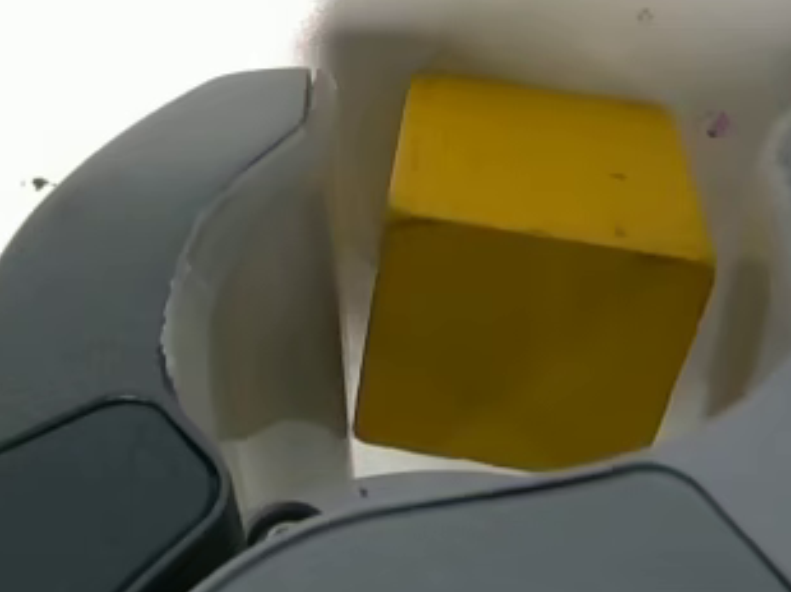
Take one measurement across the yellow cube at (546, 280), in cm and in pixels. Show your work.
Physical span ≈ 3.8 cm
Edges: (379, 256), (705, 304)
Span in pixels = √((705 - 379)² + (304 - 256)²) = 330 px
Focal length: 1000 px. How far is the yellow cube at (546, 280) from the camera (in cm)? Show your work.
Distance from the camera = focal length · physical span / span in pixels = 1000 · 3.8 / 330 = 11.5 cm
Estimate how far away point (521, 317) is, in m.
0.121
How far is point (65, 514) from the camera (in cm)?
6.8
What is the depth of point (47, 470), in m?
0.071
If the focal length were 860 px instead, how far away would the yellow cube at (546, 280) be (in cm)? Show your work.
Distance from the camera = focal length · physical span / span in pixels = 860 · 3.8 / 330 = 9.9 cm
